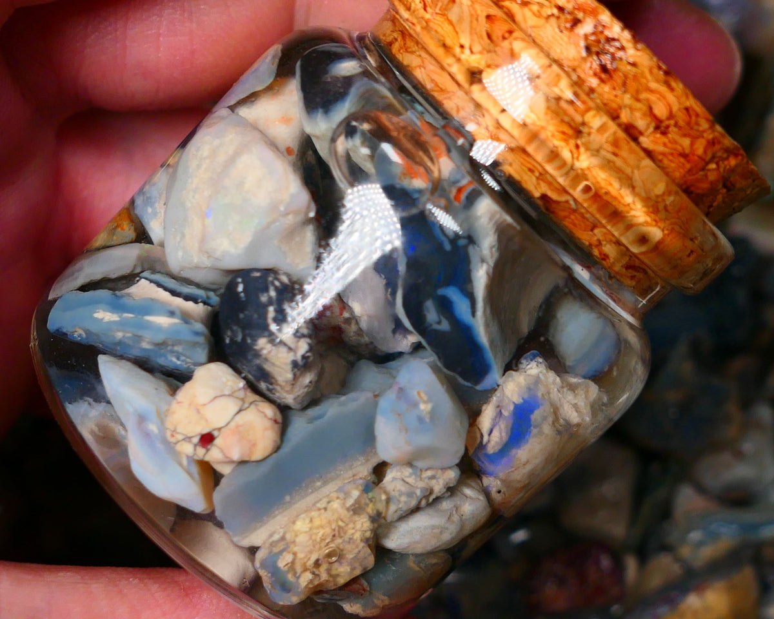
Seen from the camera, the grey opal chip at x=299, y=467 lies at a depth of 99 mm.
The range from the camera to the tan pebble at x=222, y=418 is 97 mm.
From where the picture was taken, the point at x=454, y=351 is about 99 mm away.
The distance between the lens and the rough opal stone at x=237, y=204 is 100 mm.
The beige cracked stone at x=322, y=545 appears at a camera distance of 101 mm.
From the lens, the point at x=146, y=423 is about 101 mm away.
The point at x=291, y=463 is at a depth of 99 mm.
